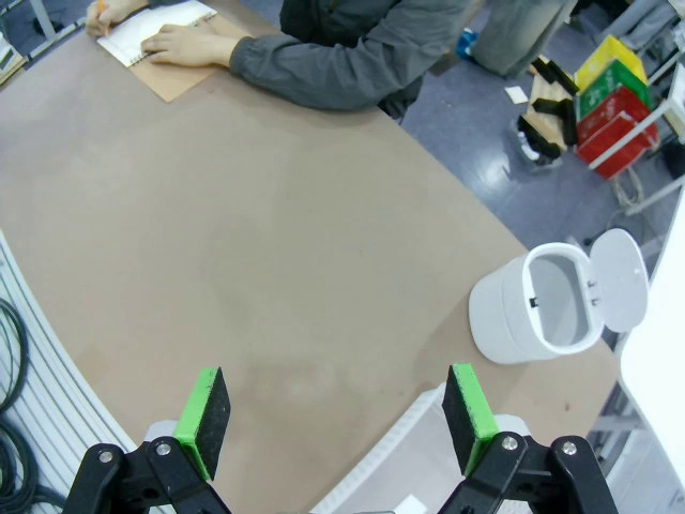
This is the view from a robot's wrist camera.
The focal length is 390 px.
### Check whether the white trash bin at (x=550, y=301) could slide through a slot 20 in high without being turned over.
Yes

